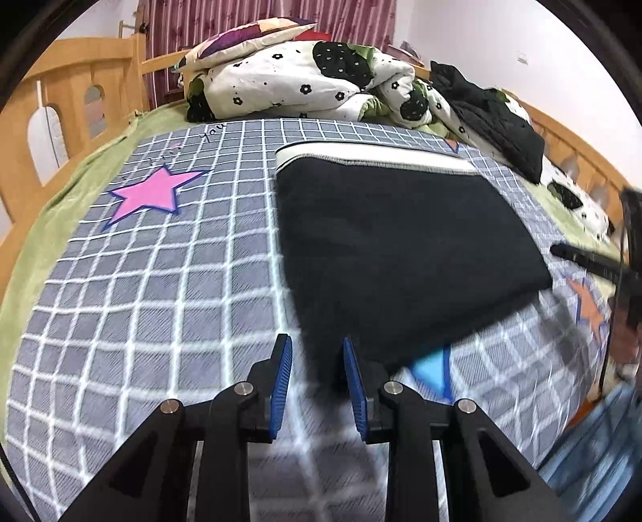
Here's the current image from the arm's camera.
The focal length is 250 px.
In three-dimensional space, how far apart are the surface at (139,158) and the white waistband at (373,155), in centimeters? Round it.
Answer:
Just about 45 centimeters.
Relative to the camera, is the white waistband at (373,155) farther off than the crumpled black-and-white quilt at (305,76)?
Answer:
Nope
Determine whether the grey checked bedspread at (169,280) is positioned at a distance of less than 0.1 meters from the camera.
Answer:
Nope
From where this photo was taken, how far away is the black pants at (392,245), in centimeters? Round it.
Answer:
20 centimeters.
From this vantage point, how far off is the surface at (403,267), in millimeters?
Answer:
Roughly 182 millimeters from the viewpoint.
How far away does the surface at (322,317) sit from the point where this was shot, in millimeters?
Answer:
Approximately 165 millimeters.
